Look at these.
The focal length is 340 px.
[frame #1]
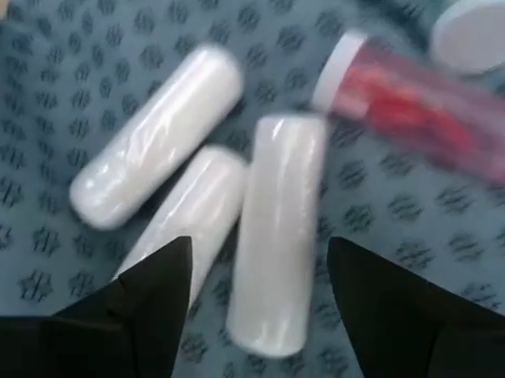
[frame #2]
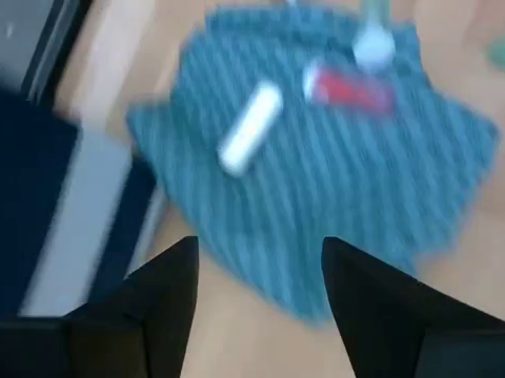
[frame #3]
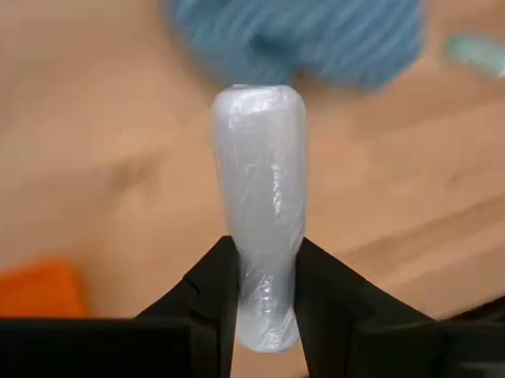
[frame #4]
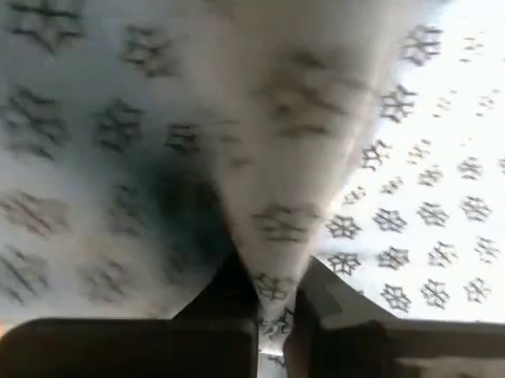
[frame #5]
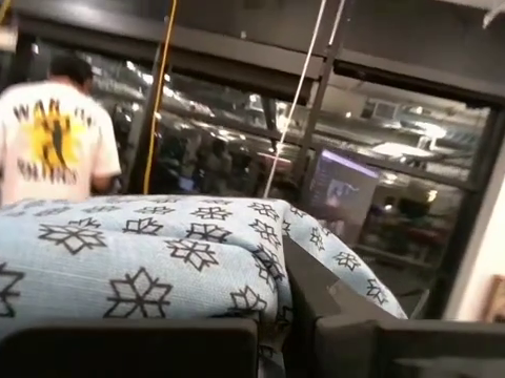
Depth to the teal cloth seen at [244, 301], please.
6.5 cm
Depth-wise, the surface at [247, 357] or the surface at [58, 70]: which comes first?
the surface at [247, 357]
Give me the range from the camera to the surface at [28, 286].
6.0 cm
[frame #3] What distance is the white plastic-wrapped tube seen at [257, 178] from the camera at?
9.4 cm
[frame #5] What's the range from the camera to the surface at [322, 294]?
6.9 cm
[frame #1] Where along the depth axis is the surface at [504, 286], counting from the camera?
12.2 cm
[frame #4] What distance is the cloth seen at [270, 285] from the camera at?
7.7 cm
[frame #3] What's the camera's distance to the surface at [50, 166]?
28.8 cm
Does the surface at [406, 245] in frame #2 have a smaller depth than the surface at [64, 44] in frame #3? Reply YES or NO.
YES
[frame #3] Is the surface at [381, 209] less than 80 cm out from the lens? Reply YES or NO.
YES
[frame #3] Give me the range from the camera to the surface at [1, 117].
28.0 cm
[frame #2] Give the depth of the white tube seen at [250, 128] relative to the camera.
30.7 cm
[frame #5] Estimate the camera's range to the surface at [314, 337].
6.1 cm
